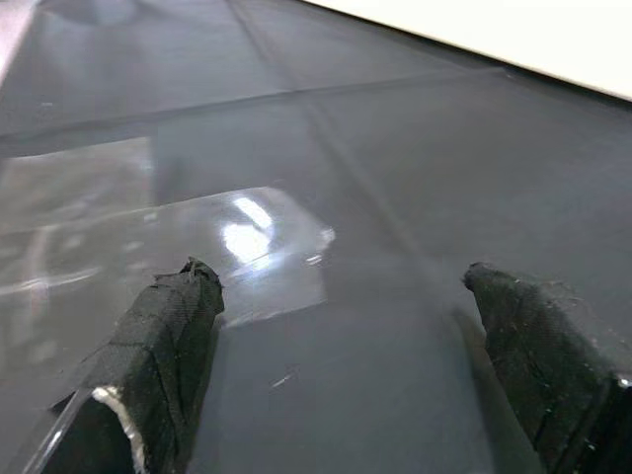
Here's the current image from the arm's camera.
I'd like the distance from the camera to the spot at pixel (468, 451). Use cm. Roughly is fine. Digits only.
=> 9
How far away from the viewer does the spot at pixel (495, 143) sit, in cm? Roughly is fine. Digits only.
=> 20
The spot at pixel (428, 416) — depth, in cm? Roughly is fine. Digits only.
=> 10
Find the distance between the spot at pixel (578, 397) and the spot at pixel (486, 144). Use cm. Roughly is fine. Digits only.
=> 16
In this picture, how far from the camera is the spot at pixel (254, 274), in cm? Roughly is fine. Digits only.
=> 14
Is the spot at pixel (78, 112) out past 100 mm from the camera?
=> Yes
